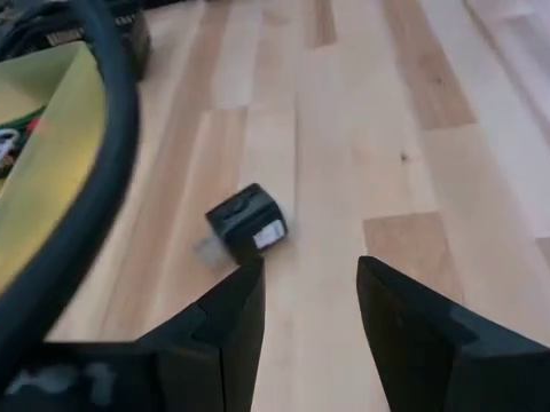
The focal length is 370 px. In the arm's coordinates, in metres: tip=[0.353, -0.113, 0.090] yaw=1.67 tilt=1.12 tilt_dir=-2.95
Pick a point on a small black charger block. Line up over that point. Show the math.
Small black charger block: at (246, 219)
Spot straight below the gripper: (339, 383)
Error right in the image ≈ -0.041 m
Error up in the image ≈ 0.081 m
Image right, in the arm's axes = (cos(yaw), sin(yaw)) = (cos(1.67), sin(1.67)) = (-0.099, 0.995)
Image up, in the arm's axes = (-sin(yaw), cos(yaw)) = (-0.995, -0.099)
Move = error right × image right + error up × image up = -0.041 × (-0.099, 0.995) + 0.081 × (-0.995, -0.099) = (-0.077, -0.049) m
Goal = tip + move = (0.353, -0.113) + (-0.077, -0.049) = (0.276, -0.162) m
Length of the move = √((-0.077)² + (-0.049)²) = 0.091 m
Already lined up (within 0.02 m)? 0.091 ≥ 0.02, so no
